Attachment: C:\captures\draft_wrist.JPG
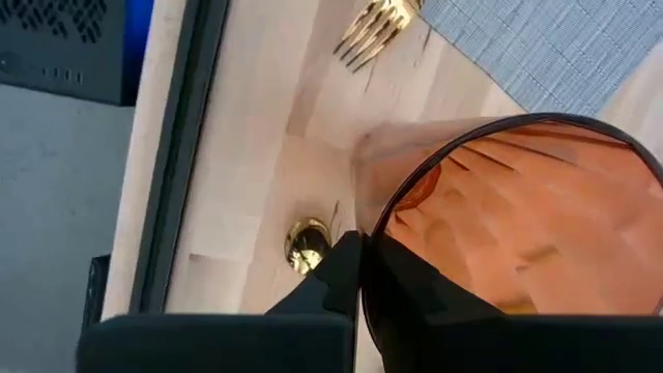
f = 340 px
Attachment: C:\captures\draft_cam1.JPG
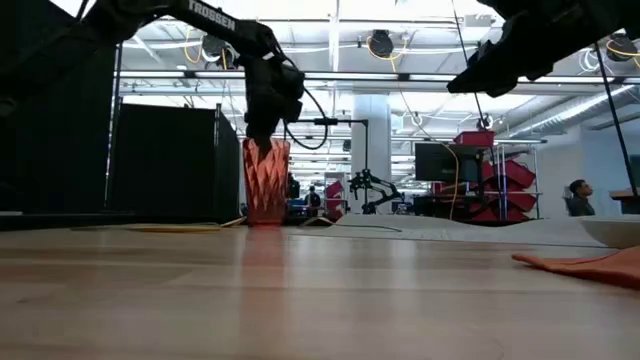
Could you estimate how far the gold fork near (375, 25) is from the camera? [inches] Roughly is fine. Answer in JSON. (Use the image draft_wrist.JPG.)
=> {"value_in": 8}
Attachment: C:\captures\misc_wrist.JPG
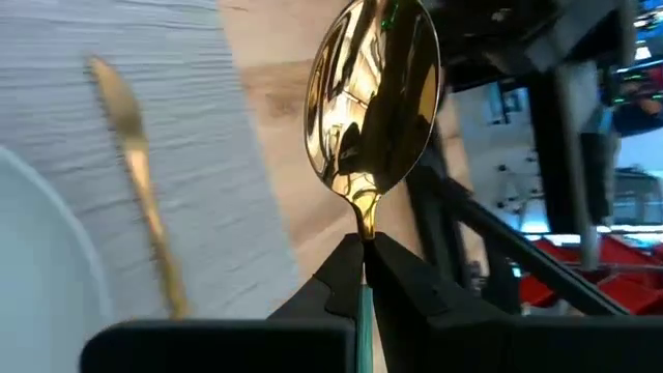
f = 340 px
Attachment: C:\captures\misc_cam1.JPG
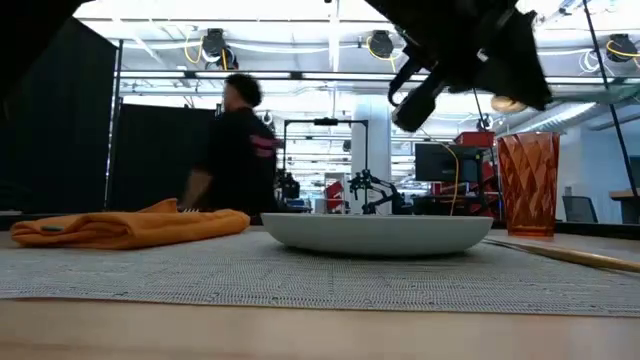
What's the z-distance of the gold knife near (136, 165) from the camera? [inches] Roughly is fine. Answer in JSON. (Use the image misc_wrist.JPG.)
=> {"value_in": 7}
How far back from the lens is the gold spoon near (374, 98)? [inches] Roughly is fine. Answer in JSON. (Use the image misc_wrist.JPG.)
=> {"value_in": 4}
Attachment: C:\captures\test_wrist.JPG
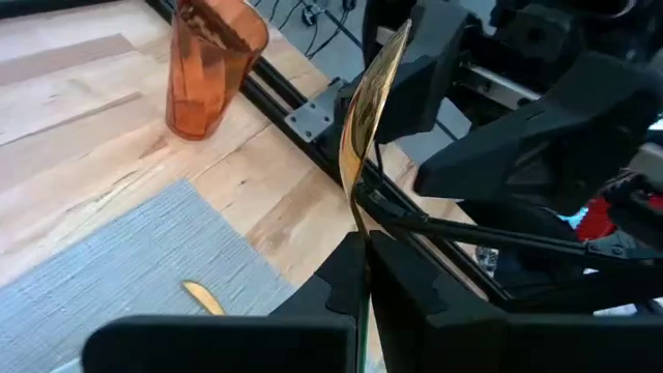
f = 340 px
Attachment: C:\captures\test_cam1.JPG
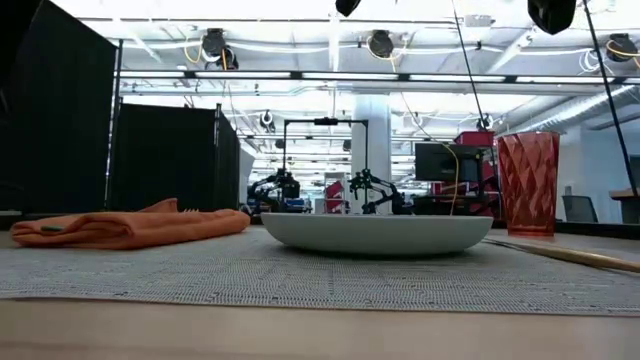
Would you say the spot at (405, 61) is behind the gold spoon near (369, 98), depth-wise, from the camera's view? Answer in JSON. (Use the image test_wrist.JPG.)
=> {"value": true}
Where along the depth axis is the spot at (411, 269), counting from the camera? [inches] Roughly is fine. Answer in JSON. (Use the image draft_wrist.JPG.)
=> {"value_in": 3}
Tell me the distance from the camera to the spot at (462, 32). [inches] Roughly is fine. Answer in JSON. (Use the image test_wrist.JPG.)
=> {"value_in": 6}
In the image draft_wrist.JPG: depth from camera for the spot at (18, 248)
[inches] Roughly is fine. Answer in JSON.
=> {"value_in": 39}
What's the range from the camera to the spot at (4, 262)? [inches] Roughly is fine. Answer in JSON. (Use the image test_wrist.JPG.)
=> {"value_in": 11}
